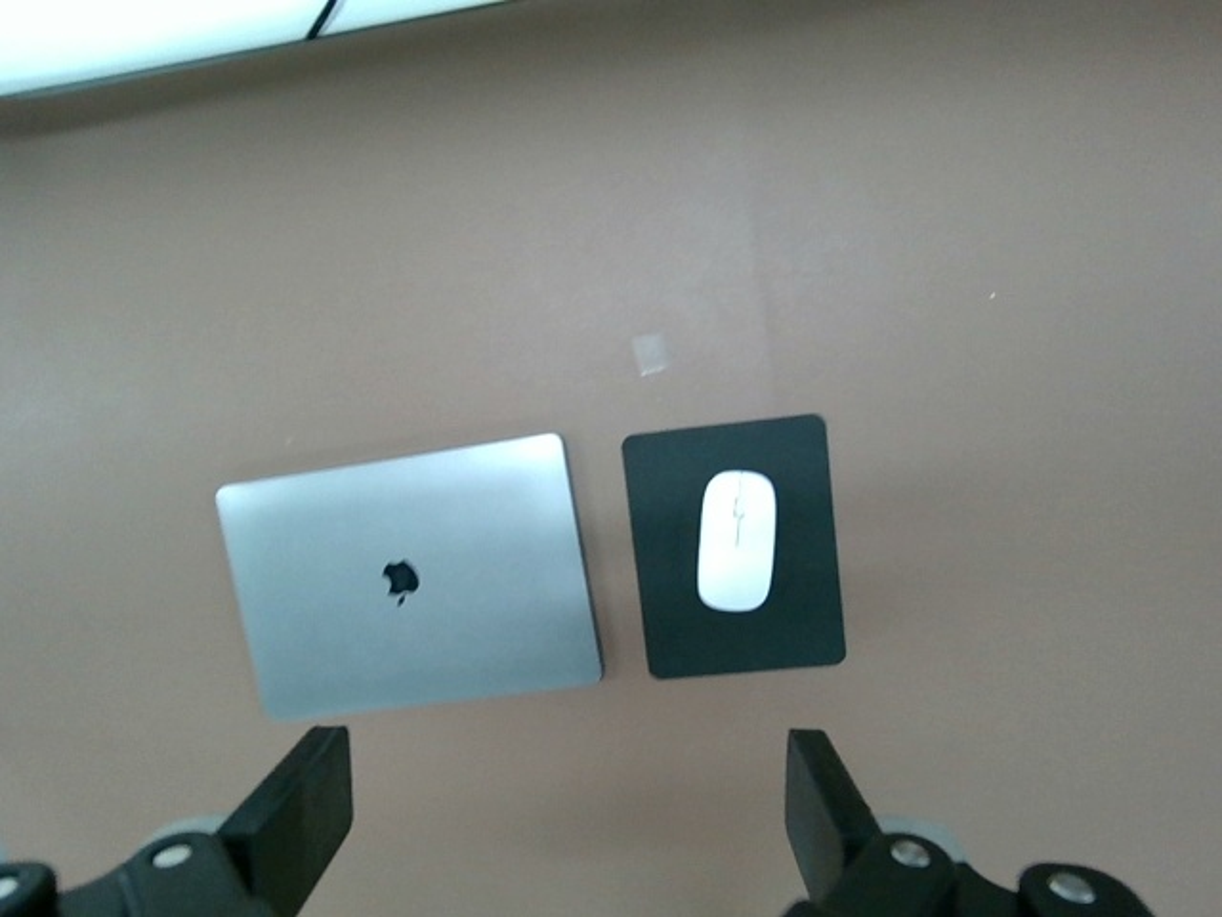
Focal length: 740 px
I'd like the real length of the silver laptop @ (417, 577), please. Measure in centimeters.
30.0
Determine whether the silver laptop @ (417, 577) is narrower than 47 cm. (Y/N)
Y
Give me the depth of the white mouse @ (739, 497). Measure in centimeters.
57.8
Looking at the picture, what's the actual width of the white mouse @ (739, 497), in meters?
0.058
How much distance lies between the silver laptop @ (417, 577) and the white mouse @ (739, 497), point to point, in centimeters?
27.3
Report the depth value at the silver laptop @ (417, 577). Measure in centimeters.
61.4
